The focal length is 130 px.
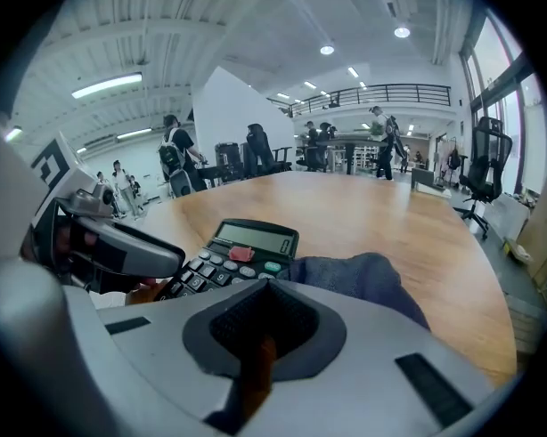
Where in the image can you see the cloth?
[359,279]

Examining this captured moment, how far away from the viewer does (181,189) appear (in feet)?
5.578

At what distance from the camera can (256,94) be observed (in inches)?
131.44

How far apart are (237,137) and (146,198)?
14.088 feet

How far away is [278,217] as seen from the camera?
302mm

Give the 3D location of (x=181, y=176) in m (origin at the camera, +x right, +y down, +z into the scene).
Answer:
(-1.296, -0.585, 1.615)

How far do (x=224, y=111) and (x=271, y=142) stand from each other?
1913mm

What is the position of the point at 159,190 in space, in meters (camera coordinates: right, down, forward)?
(-4.594, -1.124, 4.335)

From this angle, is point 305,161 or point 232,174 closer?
point 232,174

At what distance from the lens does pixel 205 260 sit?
14.5 cm

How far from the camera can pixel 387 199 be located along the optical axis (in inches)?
13.84

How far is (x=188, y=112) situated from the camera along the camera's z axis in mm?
2973

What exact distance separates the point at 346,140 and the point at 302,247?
1462mm

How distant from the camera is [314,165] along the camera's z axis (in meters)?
2.490

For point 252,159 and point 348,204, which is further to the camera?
point 252,159

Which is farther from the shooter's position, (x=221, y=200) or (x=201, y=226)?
(x=221, y=200)

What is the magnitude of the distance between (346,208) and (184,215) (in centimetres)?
45.2

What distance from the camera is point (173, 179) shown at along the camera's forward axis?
5.247 feet
